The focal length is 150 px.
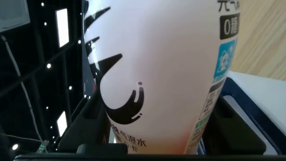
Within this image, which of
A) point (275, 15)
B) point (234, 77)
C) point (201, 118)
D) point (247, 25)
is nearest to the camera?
point (201, 118)

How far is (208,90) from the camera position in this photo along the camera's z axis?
0.198 ft

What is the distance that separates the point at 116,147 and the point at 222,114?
0.062 meters

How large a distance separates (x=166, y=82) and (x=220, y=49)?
0.023 metres

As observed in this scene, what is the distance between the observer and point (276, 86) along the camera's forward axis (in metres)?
0.118

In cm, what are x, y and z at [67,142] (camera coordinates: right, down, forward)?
(-3.3, 2.8, 6.5)

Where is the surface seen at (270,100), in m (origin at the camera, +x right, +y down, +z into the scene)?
(0.087, 0.014, 0.098)

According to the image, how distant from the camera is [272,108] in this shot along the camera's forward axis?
9.0 centimetres

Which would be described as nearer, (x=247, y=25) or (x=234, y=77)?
(x=234, y=77)

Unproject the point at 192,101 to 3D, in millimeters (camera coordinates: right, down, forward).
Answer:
(21, 9, 61)

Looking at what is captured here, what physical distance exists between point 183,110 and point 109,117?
0.126 feet

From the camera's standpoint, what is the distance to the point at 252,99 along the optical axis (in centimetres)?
9.8

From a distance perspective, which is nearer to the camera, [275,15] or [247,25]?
[275,15]

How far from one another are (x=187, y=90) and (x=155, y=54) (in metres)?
0.020

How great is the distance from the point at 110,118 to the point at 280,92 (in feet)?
0.419

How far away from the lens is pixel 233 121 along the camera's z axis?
0.247ft

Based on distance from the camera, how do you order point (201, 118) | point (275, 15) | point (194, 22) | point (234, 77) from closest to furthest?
point (194, 22), point (201, 118), point (234, 77), point (275, 15)

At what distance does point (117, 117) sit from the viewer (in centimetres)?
7.1

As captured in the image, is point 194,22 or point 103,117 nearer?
point 194,22

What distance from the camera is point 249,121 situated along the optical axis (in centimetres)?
9.8

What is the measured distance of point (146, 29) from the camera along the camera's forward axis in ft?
0.160

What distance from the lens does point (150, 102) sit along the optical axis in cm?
6.1

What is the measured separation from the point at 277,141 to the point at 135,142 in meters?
0.078
